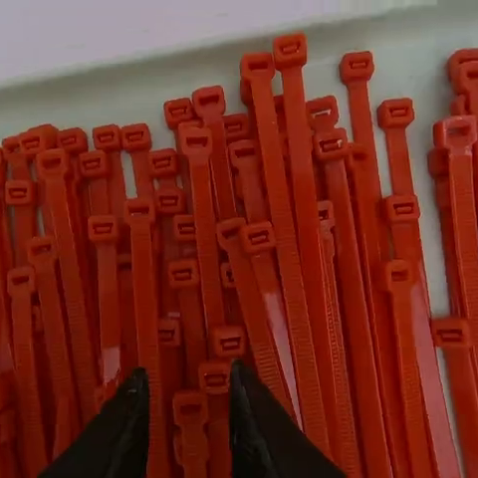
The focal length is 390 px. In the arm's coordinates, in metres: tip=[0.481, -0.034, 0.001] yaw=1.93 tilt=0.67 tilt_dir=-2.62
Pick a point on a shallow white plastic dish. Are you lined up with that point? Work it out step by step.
Shallow white plastic dish: at (411, 45)
Where the gripper would land if it went straight down: (196, 377)
Offset right in the picture ≈ 0.070 m
Offset up in the picture ≈ 0.101 m
Picture right, in the arm's axes = (cos(yaw), sin(yaw)) = (cos(1.93), sin(1.93)) = (-0.352, 0.936)
Picture up, in the arm's axes = (-sin(yaw), cos(yaw)) = (-0.936, -0.352)
Move = offset right · picture right + offset up · picture up = 0.070 · (-0.352, 0.936) + 0.101 · (-0.936, -0.352) = (-0.119, 0.030) m
New position = tip + move = (0.481, -0.034) + (-0.119, 0.030) = (0.362, -0.004) m
Length of the move = √((-0.119)² + 0.030²) = 0.123 m
Lined up (within 0.02 m)? 0.123 ≥ 0.02, so no
